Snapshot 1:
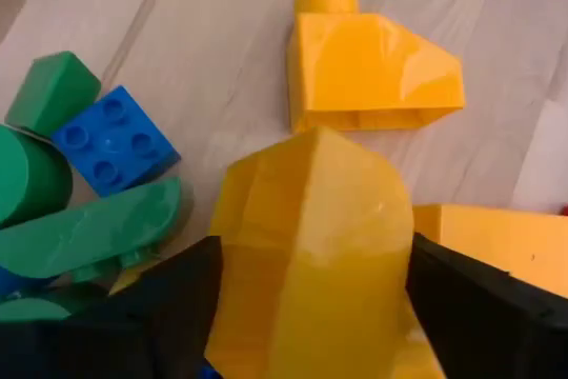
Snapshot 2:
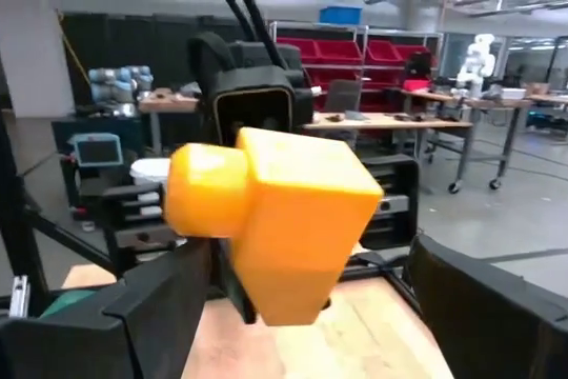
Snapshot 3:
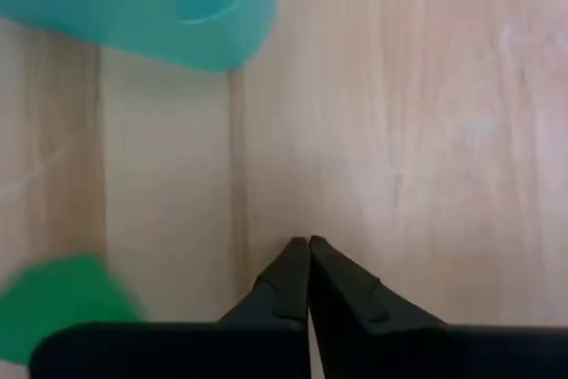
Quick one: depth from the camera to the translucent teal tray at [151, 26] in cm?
10.4
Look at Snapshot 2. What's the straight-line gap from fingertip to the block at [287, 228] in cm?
1.1
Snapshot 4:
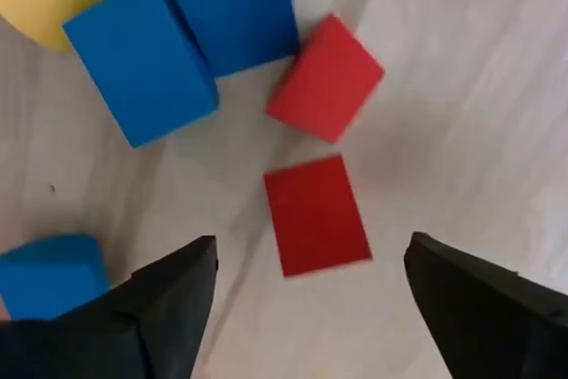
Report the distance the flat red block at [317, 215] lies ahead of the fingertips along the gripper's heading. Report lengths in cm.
1.4
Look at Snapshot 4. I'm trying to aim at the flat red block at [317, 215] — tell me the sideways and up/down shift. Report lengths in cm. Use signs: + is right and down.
(+0.4, -0.5)
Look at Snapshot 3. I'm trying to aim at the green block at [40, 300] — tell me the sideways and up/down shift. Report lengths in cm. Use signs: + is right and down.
(-8.7, +1.5)
